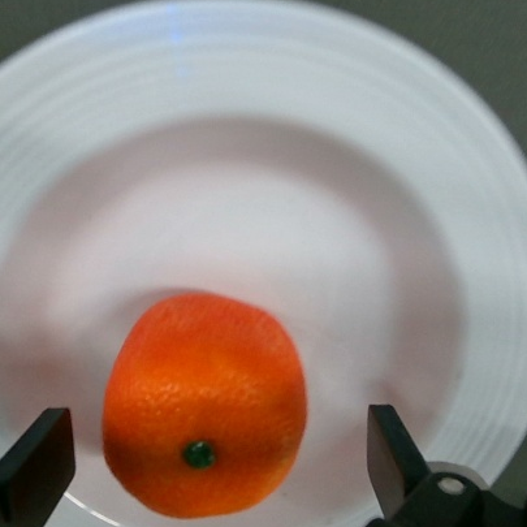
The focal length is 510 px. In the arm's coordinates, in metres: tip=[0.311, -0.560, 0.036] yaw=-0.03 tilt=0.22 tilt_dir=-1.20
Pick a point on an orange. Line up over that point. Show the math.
Orange: pixel (204, 413)
Where the gripper would land: (222, 439)
Offset right in the image ~ -0.005 m
Offset up in the image ~ 0.025 m
Image right, in the arm's axes = (cos(yaw), sin(yaw)) = (cos(-0.03), sin(-0.03)) = (1.000, -0.030)
Image up, in the arm's axes = (-sin(yaw), cos(yaw)) = (0.030, 1.000)
Move = offset right * image right + offset up * image up = -0.005 * (1.000, -0.030) + 0.025 * (0.030, 1.000) = (-0.004, 0.025) m
Goal = tip + move = (0.311, -0.560) + (-0.004, 0.025) = (0.307, -0.535) m
Distance to move = sqrt((-0.004)**2 + 0.025**2) = 0.025 m
Lined up already (within 0.02 m)? 0.025 >= 0.02, so no
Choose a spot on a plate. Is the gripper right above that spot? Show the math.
Plate: pixel (263, 151)
Where the gripper would land: (222, 439)
Offset right in the image ~ 0.017 m
Offset up in the image ~ 0.090 m
Image right, in the arm's axes = (cos(yaw), sin(yaw)) = (cos(-0.03), sin(-0.03)) = (1.000, -0.030)
Image up, in the arm's axes = (-sin(yaw), cos(yaw)) = (0.030, 1.000)
Move = offset right * image right + offset up * image up = 0.017 * (1.000, -0.030) + 0.090 * (0.030, 1.000) = (0.020, 0.089) m
Goal = tip + move = (0.311, -0.560) + (0.020, 0.089) = (0.331, -0.471) m
Distance to move = sqrt(0.020**2 + 0.089**2) = 0.091 m
Lined up (within 0.02 m)? 0.091 >= 0.02, so no
